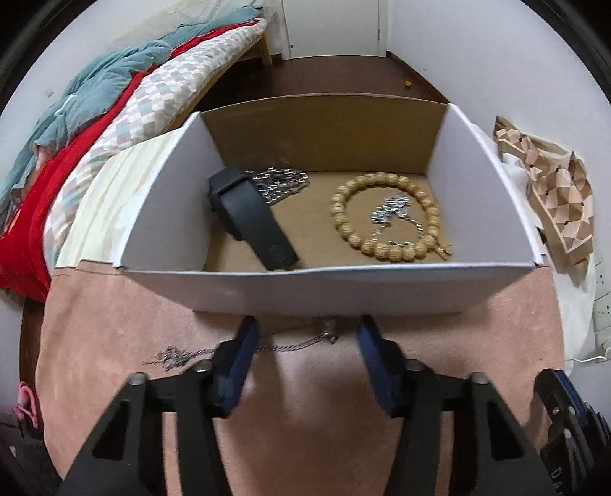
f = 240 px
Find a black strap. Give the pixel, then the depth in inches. (252, 218), 4.6 in
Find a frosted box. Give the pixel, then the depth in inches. Frosted box not visible
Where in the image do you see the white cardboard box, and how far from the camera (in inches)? (328, 284), 3.1 in
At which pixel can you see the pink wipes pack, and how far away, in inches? Not found
